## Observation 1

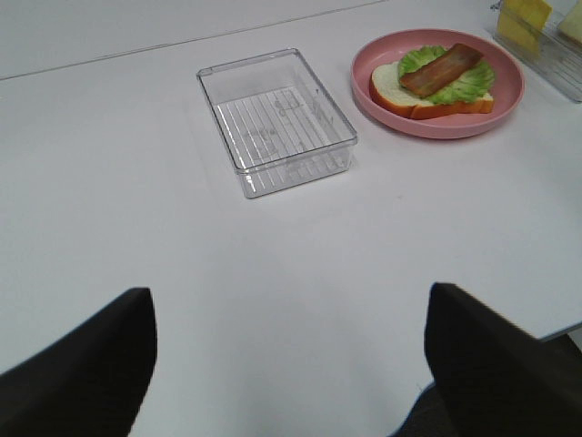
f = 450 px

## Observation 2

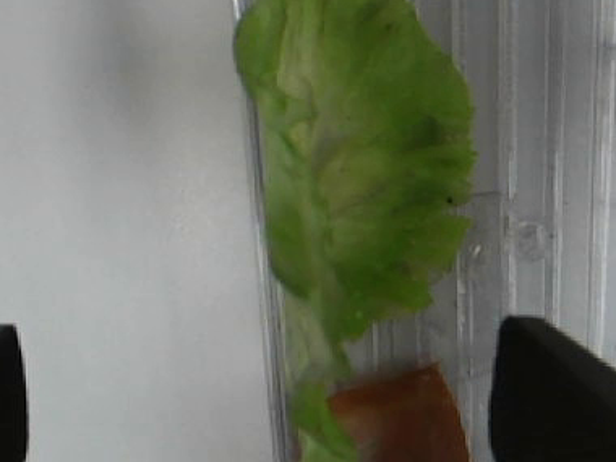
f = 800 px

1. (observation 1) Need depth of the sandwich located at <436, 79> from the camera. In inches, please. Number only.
21.7
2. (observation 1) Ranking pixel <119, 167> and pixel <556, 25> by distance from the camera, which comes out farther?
pixel <556, 25>
